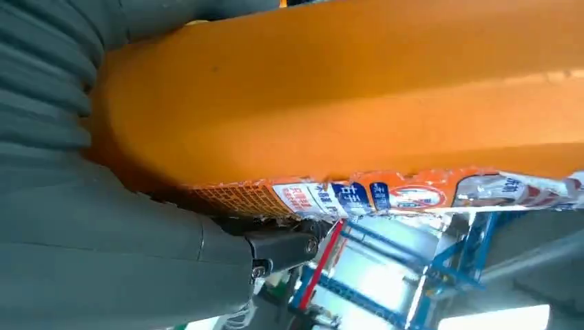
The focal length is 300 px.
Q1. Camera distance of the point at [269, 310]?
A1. 934mm

